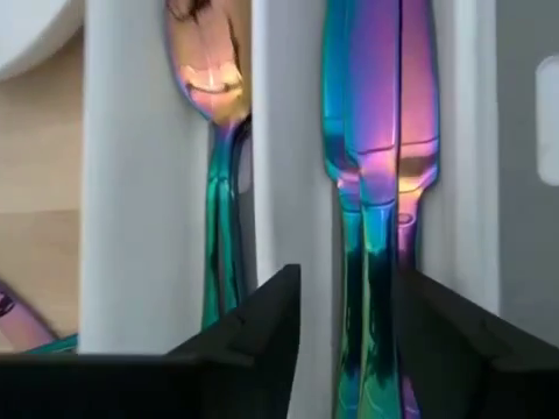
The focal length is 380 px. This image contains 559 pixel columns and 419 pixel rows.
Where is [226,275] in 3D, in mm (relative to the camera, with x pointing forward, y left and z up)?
(153, 21, -26)

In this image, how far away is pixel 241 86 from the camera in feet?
0.491

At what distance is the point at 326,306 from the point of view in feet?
0.451

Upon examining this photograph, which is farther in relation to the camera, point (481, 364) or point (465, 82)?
point (465, 82)

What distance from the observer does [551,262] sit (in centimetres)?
11.6

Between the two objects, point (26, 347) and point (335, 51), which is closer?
point (335, 51)

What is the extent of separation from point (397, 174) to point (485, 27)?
0.197 feet

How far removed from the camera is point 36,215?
0.221 metres

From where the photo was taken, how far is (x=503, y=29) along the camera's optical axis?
12.6 cm

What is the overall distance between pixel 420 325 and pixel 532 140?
0.276 ft

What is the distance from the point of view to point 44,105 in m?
0.222

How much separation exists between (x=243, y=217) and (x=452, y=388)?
0.104m

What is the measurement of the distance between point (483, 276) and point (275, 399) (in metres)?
0.089

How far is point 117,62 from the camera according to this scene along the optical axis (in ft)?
0.460

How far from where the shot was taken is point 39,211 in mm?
221

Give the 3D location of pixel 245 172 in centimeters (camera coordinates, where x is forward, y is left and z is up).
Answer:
(15.5, 1.3, 1.5)
